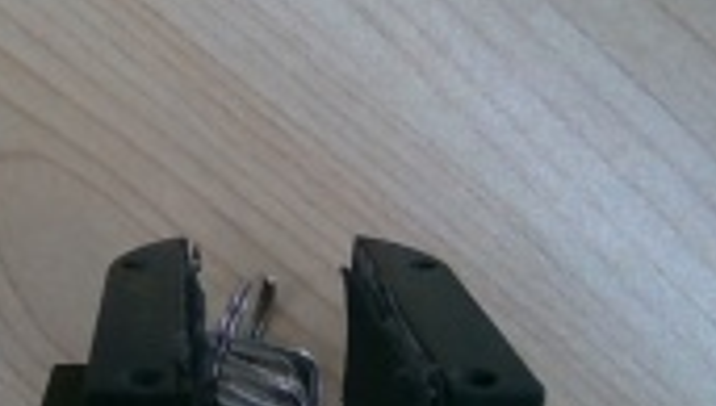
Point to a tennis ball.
I can't see the tennis ball here.
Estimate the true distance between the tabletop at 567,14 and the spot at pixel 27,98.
~8.2 centimetres
